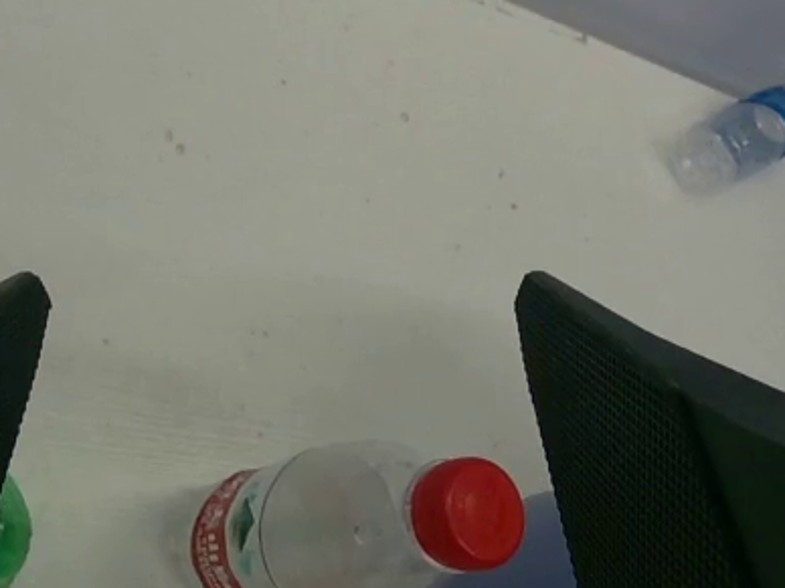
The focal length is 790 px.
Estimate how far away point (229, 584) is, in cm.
34.7
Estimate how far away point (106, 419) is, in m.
0.42
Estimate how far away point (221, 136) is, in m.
0.52
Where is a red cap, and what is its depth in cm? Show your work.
Pixel: (466, 504)
Opposite edges: (411, 522), (523, 506)
Span in the image = sqrt((523 - 411)^2 + (522 - 506)^2) = 113 px
True span: about 3.5 cm
Depth = focal length * true span / span in the image = 790 * 3.5 / 113 = 24.5 cm
